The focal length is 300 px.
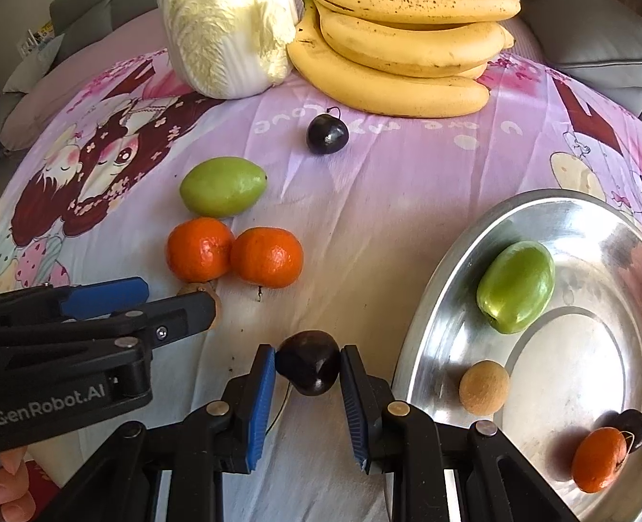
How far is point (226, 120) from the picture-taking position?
22.3 centimetres

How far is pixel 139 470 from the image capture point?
0.160 ft

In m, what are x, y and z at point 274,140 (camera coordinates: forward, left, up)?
(0.201, 0.033, 0.089)

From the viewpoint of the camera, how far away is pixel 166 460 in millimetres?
58

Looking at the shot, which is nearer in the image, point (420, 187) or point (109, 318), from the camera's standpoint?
point (109, 318)

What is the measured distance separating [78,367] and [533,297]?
0.169 metres

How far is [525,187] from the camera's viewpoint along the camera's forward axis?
0.516ft

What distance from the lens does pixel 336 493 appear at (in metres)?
0.106

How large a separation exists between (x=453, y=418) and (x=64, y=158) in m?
0.458

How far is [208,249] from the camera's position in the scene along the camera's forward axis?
14.2 cm

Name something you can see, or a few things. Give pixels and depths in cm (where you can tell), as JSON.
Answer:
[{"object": "brown longan", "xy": [484, 387], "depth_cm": 10.7}, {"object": "green fruit", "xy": [516, 292], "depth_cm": 11.1}, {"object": "steel plate", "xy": [634, 244]}, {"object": "napa cabbage", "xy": [225, 10]}, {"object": "dark cherry", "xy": [309, 362], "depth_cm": 11.3}]

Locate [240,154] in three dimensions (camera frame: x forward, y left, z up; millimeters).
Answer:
(200, 58, 78)

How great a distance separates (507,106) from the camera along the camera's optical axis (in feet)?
0.660

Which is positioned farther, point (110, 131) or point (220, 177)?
point (110, 131)

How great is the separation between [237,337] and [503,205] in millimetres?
156

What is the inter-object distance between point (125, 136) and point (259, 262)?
0.251m

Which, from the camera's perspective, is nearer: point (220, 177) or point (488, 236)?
point (488, 236)

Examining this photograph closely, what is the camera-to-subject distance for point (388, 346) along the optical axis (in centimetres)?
13.7
